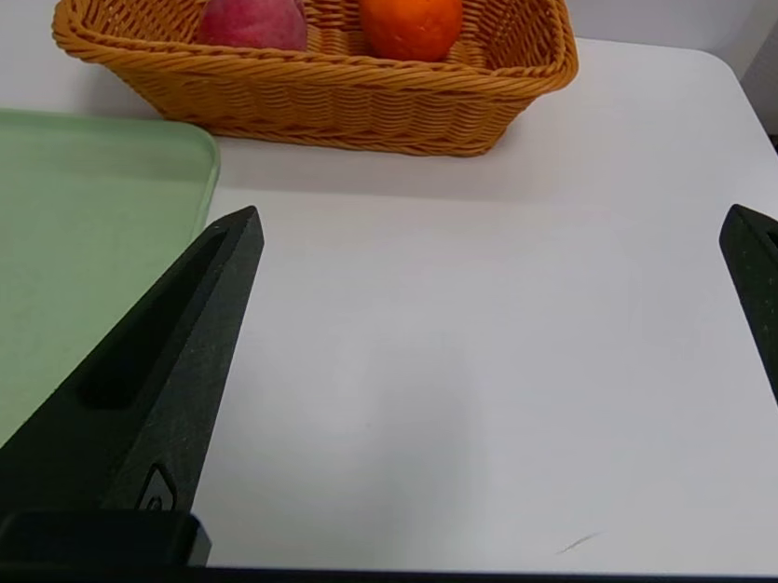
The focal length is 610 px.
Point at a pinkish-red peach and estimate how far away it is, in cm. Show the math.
Position in the image: (252, 18)
Edges: (205, 7), (303, 13)
Size in pixels = sqrt((303 - 205)^2 + (13 - 7)^2) = 98 px
Real size ≈ 5.8 cm
Depth = focal length * real size / size in pixels = 610 * 5.8 / 98 = 36.1 cm
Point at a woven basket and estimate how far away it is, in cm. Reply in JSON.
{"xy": [331, 97], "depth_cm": 35.5}
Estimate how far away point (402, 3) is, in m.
0.396
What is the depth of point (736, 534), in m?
0.275
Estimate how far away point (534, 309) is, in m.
0.346
